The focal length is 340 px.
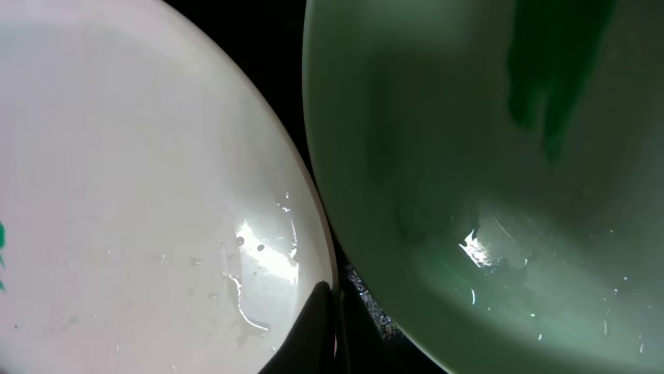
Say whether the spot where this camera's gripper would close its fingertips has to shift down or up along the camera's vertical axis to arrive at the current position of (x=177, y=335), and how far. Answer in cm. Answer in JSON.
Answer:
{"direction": "down", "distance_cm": 2.3}

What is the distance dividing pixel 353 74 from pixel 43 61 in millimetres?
97

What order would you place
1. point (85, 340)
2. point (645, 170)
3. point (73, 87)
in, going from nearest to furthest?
point (645, 170) < point (73, 87) < point (85, 340)

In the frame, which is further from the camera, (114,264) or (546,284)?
(114,264)

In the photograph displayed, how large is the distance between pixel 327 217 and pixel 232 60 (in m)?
0.052

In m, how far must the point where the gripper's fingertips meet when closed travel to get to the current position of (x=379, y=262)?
0.020

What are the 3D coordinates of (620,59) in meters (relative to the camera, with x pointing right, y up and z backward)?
(0.065, 0.028, -0.074)

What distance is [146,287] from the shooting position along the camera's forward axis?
125 millimetres

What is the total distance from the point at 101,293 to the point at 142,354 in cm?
3.0

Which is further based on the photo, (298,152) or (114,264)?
(114,264)

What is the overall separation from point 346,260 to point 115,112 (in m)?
0.087

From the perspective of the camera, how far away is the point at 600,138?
0.082 m

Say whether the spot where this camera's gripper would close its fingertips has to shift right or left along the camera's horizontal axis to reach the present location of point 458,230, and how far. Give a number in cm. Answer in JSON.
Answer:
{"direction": "right", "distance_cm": 3.8}

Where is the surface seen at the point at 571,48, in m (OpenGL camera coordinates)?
(0.055, 0.031, -0.076)

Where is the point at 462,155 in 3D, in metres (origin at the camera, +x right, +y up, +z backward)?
(0.036, 0.008, -0.091)

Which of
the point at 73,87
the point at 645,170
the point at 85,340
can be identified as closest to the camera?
the point at 645,170

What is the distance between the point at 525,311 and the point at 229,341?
0.101m

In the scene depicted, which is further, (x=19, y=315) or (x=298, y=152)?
(x=19, y=315)

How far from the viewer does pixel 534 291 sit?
0.325ft

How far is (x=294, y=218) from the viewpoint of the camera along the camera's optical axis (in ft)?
0.354

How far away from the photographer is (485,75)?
0.082 m

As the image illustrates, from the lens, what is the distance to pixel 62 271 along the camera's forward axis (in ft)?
0.419

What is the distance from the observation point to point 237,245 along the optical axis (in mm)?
117

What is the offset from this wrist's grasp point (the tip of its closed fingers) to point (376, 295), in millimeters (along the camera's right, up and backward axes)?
(14, 2, -5)

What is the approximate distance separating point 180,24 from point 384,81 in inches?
2.29

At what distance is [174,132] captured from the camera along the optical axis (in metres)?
0.108

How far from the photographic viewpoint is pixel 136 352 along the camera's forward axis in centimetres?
13.3
